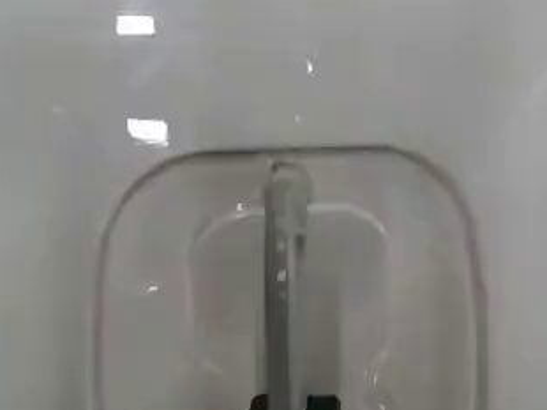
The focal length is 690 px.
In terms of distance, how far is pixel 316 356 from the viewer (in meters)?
0.170

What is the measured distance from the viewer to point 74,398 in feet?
0.540

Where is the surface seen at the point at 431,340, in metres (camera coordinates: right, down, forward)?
(0.040, 0.034, 0.170)

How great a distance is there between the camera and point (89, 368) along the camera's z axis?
164 mm

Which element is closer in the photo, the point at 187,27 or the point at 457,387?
the point at 187,27

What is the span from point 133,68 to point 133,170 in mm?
23

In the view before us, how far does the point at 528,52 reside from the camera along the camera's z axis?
15.7cm

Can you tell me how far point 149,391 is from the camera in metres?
0.166

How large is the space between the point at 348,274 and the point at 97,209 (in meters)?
0.061

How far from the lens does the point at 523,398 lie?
0.172m

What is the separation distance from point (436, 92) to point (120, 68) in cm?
7.2

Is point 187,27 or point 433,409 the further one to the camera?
point 433,409

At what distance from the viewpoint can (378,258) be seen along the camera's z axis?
0.167m

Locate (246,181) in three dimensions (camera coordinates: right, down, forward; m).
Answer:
(-0.006, -0.006, 0.161)

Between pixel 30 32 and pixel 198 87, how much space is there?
37mm

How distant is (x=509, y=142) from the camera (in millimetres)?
161

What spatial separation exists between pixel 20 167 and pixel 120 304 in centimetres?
3.8

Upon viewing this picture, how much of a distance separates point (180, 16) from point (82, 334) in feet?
0.250

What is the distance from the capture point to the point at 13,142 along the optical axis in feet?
0.503

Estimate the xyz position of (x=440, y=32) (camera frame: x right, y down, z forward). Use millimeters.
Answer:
(39, -40, 155)
